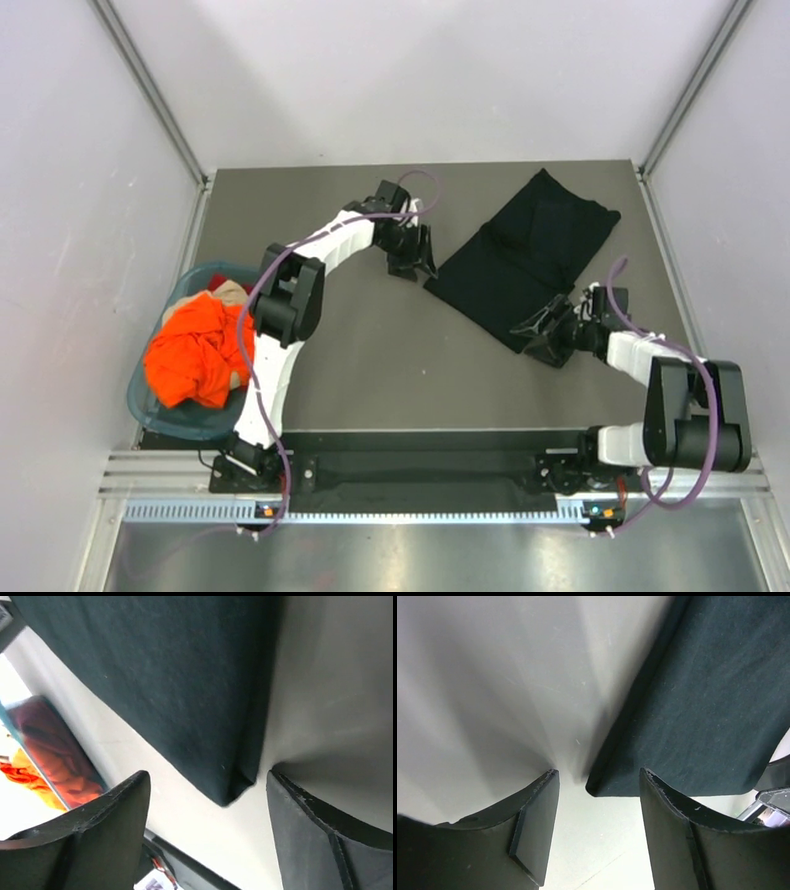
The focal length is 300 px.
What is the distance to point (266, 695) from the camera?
11.8 centimetres

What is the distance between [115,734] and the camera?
0.343 metres

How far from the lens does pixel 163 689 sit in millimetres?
158

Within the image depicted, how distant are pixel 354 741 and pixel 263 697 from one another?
39 mm

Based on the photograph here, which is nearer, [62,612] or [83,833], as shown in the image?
[83,833]

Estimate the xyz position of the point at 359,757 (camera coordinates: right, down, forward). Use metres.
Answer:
(0.056, 0.005, 0.100)

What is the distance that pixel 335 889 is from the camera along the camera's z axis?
67 mm

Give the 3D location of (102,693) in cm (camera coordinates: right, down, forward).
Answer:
(-7.2, -3.8, 23.7)

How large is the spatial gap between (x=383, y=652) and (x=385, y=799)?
5.4cm

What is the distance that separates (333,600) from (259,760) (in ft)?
0.281

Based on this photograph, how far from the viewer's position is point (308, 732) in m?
0.111

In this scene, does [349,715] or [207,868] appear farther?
[207,868]

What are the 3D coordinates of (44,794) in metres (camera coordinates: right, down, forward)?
(-0.328, 0.111, 0.679)

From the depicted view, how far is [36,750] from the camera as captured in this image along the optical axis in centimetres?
56.5

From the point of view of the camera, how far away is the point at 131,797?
0.376 ft

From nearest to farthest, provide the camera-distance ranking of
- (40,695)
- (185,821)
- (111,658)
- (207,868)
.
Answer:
(111,658) → (185,821) → (207,868) → (40,695)

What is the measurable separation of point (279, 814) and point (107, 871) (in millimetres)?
68

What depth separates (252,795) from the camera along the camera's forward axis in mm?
175

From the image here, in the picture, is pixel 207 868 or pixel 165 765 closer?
pixel 165 765

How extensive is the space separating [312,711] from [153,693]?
9.3 centimetres

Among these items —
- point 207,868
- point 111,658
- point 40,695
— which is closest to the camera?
point 111,658

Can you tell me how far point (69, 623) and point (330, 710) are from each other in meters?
0.185

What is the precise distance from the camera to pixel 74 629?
0.683 ft
